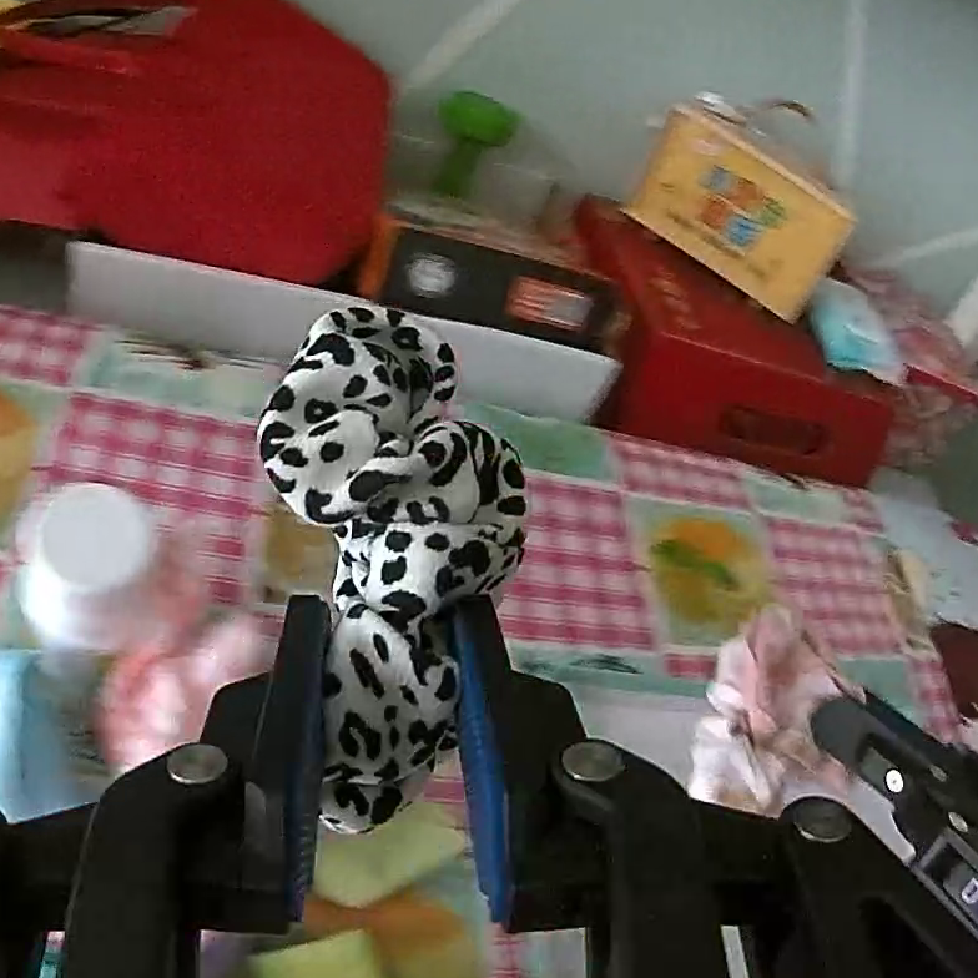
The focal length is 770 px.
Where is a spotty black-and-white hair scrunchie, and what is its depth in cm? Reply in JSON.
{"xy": [393, 513], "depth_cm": 11.5}
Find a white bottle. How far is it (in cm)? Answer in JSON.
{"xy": [82, 558], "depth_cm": 26.5}
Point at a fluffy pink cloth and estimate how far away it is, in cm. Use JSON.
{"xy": [166, 676], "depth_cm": 27.7}
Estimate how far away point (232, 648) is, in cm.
28.7
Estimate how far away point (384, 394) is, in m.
0.121
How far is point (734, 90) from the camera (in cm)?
69.5
